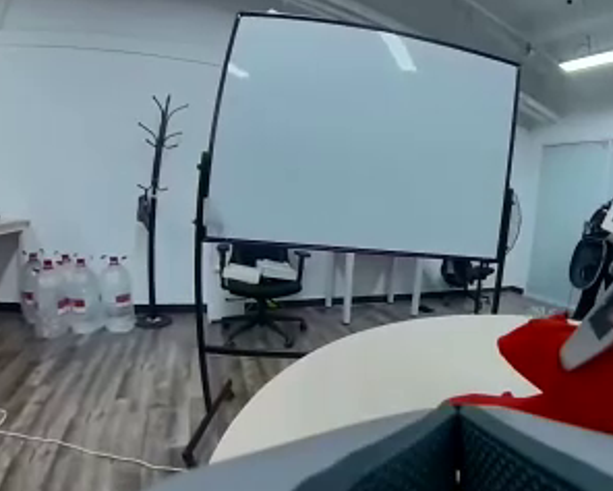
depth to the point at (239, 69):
3.9 feet.
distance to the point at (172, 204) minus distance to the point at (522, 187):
-3.1 feet.
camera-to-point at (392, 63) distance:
3.6 feet.
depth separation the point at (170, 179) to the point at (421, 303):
2.1 feet.
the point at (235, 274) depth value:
7.5 feet.
